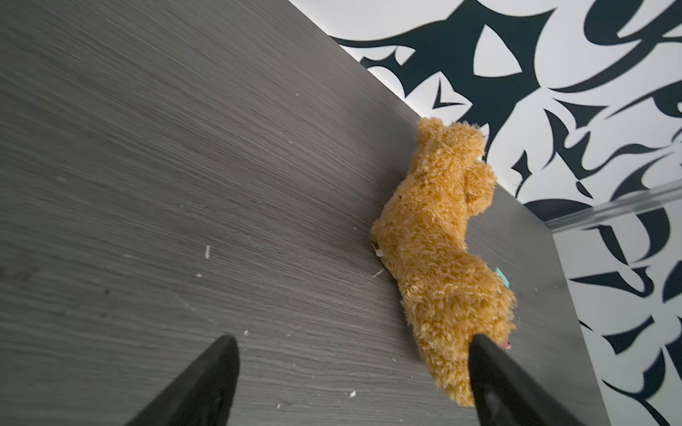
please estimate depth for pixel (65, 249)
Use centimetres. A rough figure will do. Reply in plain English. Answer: 18 cm or so.
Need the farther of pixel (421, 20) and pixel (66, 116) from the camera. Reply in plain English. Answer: That's pixel (421, 20).
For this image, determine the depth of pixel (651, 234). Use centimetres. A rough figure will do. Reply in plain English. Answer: It's about 67 cm away.
